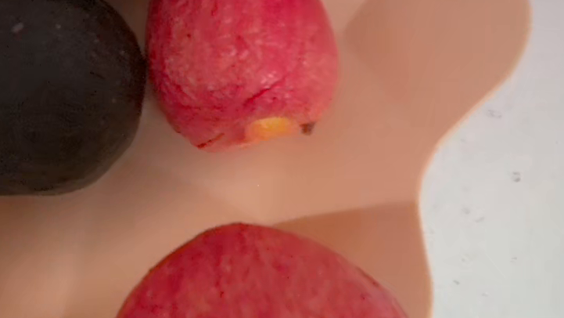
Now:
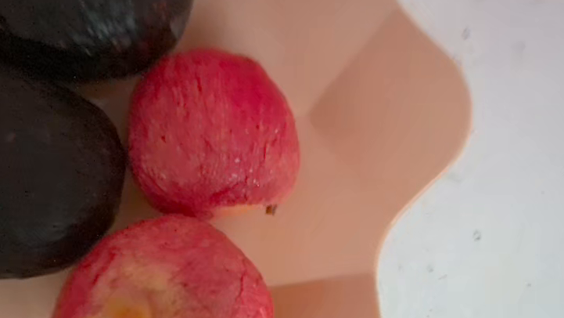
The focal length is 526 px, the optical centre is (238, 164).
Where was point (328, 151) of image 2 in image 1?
[367, 70]
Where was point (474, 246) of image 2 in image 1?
[514, 187]
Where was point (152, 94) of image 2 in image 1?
out of view
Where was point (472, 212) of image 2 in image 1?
[512, 151]
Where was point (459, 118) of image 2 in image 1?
[518, 27]
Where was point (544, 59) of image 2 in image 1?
out of view
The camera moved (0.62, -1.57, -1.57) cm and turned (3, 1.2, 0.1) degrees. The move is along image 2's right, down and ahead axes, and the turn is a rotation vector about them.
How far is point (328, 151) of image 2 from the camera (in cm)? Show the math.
Same point in image 1: (367, 70)
Lens distortion: small, but non-square pixels can throw off triangulation
Depth by eye ≈ 19.6 cm
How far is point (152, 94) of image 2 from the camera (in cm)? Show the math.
Same point in image 1: out of view, so can't triangulate
Depth by eye ≈ 15.5 cm
